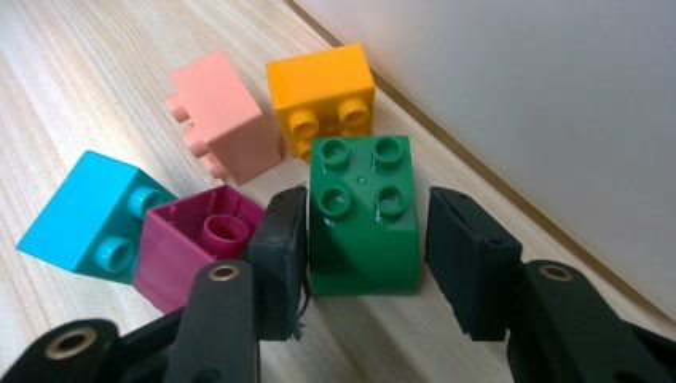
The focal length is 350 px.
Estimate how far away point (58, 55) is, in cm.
15.9
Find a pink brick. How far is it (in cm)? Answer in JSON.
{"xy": [222, 120], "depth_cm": 10.2}
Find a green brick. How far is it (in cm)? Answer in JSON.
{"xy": [362, 198], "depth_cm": 9.6}
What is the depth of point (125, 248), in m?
0.098
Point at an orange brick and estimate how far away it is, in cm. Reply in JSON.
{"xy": [319, 88], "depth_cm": 10.4}
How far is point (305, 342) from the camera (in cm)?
10.6
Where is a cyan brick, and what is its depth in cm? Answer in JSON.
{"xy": [88, 216], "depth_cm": 9.3}
